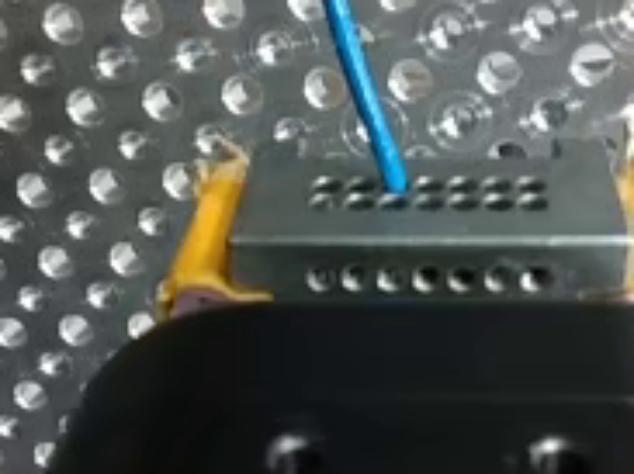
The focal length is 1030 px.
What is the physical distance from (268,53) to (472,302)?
153 millimetres

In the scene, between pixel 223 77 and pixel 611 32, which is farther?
pixel 223 77

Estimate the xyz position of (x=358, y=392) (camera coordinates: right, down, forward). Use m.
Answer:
(0.003, 0.013, 0.083)

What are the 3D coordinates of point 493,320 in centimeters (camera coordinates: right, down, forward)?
(1.6, 0.7, 9.1)

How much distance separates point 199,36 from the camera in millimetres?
240

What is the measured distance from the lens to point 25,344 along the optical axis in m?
0.291

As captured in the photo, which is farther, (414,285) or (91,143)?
(91,143)

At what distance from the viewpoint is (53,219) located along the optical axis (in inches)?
10.70

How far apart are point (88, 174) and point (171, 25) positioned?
0.150 feet

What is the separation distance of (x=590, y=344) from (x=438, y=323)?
1.3 centimetres

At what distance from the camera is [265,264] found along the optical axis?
120mm

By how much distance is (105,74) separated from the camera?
25.1cm

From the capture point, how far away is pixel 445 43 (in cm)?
22.5

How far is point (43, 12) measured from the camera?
9.80 inches

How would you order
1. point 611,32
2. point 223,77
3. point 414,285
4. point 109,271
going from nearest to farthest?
point 414,285 → point 611,32 → point 223,77 → point 109,271

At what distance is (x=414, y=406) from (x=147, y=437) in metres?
0.021

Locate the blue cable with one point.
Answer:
(341, 19)

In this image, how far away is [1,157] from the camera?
27.0 cm
